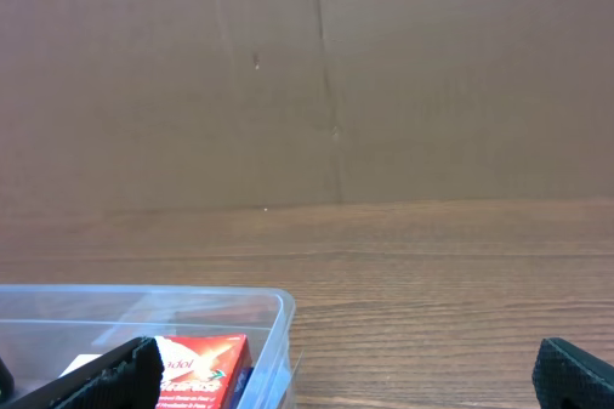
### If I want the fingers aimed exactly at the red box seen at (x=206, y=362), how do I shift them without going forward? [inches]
3.6 inches to the left; 5.1 inches down

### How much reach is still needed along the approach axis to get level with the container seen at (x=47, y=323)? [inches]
7.3 inches

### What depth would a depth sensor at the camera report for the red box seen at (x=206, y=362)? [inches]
10.4 inches

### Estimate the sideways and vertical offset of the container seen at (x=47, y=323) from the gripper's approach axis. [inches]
9.7 inches to the left; 5.7 inches down

